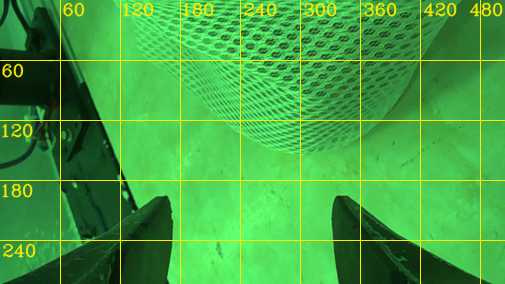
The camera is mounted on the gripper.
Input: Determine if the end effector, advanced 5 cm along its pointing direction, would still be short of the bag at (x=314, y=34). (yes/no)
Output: no
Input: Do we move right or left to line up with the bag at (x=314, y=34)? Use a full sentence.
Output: To bring the tool in line with the bag at (x=314, y=34), nudge it right.
